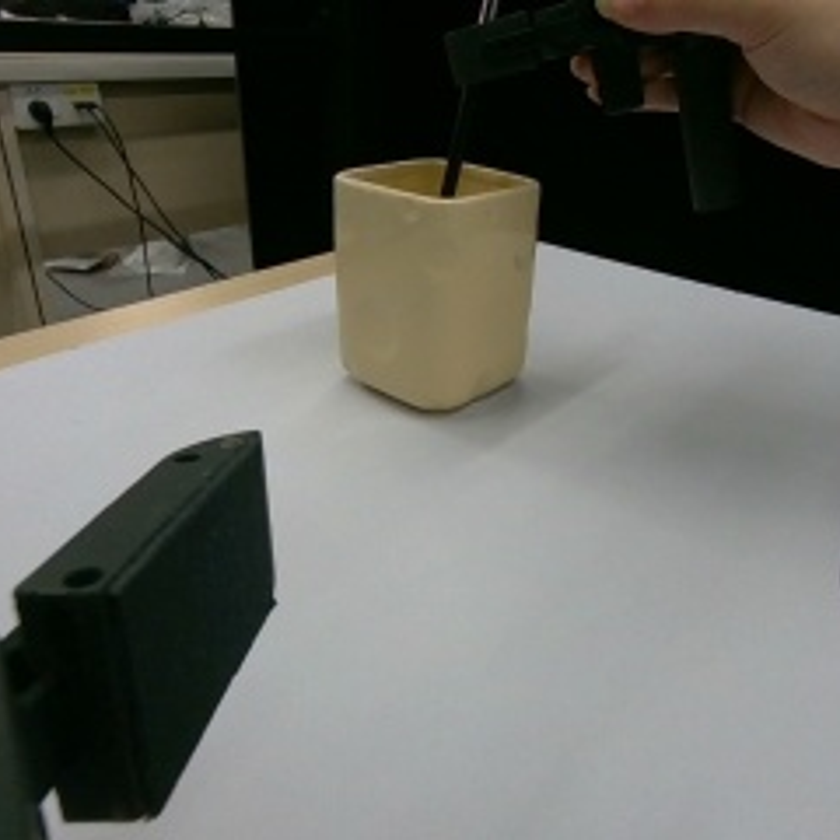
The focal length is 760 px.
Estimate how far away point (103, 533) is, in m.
0.072
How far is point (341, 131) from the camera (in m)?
1.190
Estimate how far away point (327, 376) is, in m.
0.422
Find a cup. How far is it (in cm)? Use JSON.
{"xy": [435, 253], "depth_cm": 34.6}
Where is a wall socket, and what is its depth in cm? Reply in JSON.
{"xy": [71, 96], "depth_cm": 139.2}
